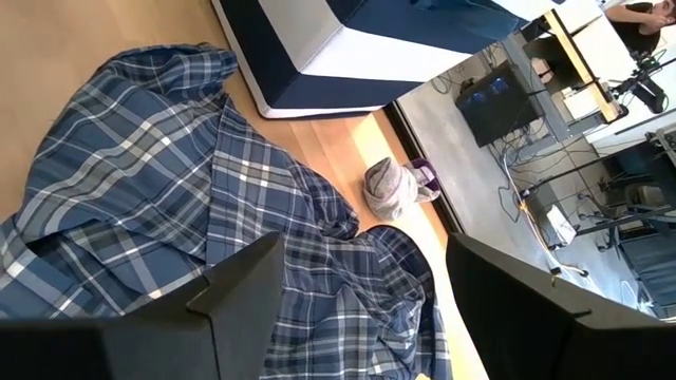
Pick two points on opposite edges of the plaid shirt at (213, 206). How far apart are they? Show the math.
Actual size ≈ 31.7 cm
Endpoints: (33, 163), (417, 255)
Apparent size = √((417 − 33)² + (255 − 163)²) = 395 px
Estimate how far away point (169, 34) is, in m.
0.342
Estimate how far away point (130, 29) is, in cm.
31.9
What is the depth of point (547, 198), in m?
2.867
